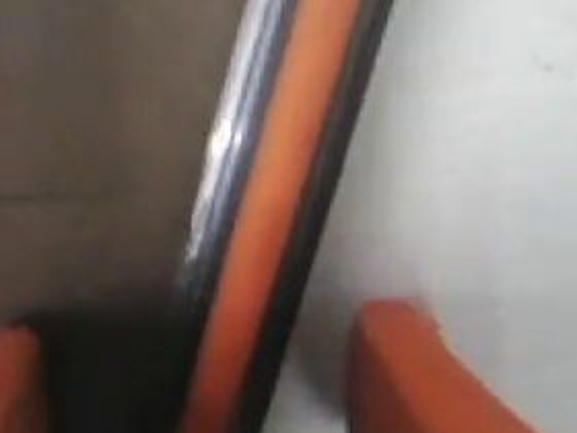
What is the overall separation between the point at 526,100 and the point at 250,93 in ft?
0.109

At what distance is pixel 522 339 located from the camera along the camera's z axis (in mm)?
133

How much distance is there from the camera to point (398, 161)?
12.4 cm

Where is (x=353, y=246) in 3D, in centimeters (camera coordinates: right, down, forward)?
(0.8, 0.4, 12.6)

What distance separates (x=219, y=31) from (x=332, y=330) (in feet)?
0.131

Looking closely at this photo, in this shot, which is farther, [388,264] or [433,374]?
[388,264]

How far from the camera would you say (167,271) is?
0.122 m

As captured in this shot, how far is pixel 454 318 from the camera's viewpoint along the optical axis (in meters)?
0.131

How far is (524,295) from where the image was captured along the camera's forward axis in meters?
0.131

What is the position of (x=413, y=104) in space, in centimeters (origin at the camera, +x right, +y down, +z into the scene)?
(1.5, -1.3, 12.2)

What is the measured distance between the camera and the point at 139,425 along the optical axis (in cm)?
12.8

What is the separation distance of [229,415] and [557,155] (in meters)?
0.050

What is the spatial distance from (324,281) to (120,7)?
0.042 meters

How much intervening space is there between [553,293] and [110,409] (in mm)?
57

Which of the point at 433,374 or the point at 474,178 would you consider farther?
the point at 474,178

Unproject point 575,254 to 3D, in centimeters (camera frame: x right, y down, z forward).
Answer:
(3.5, 0.4, 13.1)

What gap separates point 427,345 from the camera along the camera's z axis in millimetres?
109

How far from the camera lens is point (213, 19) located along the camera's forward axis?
0.114 meters

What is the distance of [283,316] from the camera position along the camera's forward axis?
0.404ft
